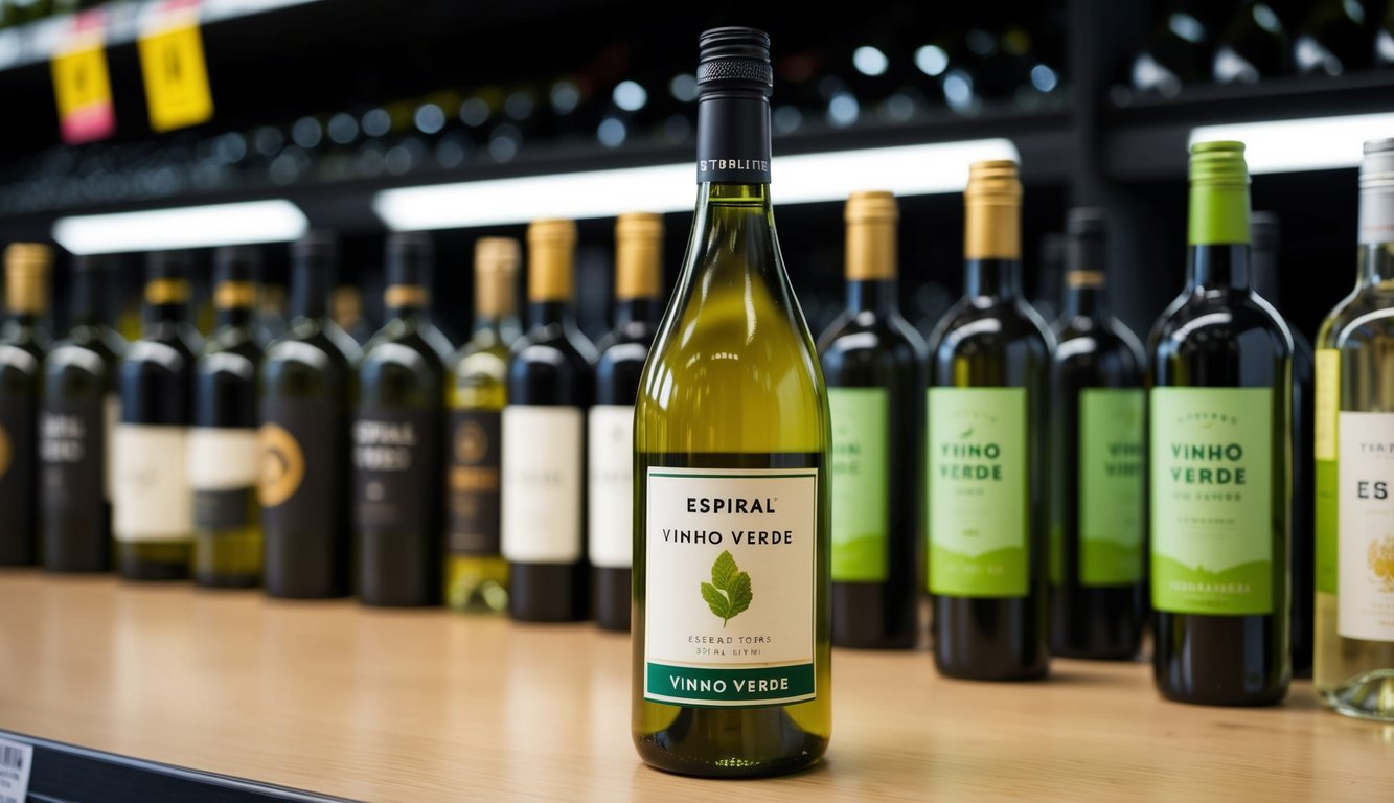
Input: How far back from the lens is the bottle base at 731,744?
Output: 826mm
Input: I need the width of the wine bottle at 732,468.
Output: 78mm
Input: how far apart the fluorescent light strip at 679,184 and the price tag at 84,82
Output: 582mm
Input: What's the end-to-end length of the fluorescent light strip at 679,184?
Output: 487mm
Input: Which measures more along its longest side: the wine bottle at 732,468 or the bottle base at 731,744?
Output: the wine bottle
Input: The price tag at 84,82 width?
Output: 49mm
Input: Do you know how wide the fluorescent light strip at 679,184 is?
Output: 33mm
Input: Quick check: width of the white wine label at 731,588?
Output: 68mm
